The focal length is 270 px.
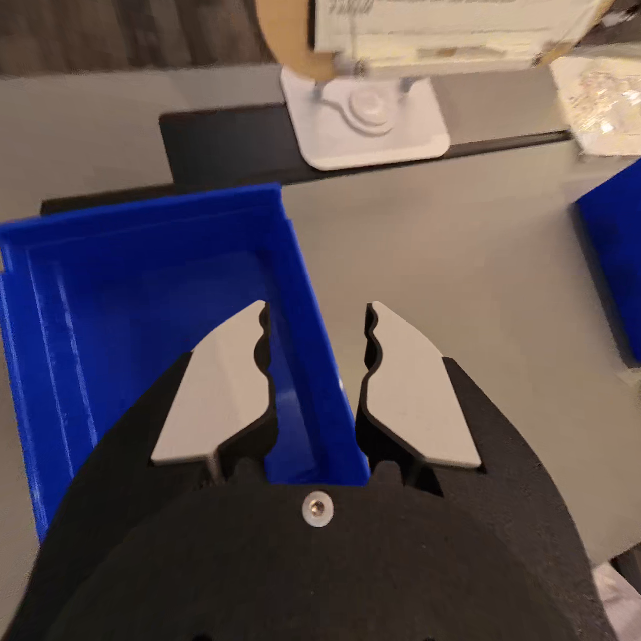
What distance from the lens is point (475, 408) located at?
74 mm

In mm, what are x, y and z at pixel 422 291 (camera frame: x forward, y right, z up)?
(356, 135, 38)

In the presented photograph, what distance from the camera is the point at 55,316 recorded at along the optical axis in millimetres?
224

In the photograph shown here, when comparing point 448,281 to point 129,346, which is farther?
point 448,281

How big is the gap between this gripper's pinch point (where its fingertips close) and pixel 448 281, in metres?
0.285

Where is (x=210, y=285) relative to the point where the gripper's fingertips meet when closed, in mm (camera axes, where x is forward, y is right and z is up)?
(162, -124, 32)

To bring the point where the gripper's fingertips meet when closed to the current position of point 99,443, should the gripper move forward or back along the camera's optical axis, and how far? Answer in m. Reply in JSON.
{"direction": "back", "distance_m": 0.081}

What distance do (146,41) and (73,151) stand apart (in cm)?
136.5

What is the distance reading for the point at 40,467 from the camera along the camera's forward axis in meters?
0.175

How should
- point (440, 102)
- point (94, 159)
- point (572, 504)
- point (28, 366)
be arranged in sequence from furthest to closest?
point (440, 102) → point (572, 504) → point (94, 159) → point (28, 366)

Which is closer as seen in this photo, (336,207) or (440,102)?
(336,207)

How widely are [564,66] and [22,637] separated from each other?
81.4 centimetres

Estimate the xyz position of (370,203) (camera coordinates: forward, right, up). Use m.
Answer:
(0.363, 0.067, 0.158)

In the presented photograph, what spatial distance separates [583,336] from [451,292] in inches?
8.46

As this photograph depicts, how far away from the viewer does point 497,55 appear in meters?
0.250

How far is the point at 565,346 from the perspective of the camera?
38.2cm

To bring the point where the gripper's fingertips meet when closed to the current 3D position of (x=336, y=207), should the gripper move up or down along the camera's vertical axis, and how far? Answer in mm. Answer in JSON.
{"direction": "up", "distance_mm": 141}

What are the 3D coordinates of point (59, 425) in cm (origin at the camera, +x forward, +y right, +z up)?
(19.9, -19.3, -7.7)

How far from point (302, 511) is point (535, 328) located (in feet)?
1.471

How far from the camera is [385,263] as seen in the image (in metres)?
0.352

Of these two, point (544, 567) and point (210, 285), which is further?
point (210, 285)

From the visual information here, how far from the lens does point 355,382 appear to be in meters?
0.320

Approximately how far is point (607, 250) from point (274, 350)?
1.680 feet

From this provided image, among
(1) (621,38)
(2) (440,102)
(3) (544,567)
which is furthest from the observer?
(1) (621,38)

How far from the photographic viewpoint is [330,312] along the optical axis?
1.077 feet

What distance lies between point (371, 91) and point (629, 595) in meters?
0.748

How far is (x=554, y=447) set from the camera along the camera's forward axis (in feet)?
1.160
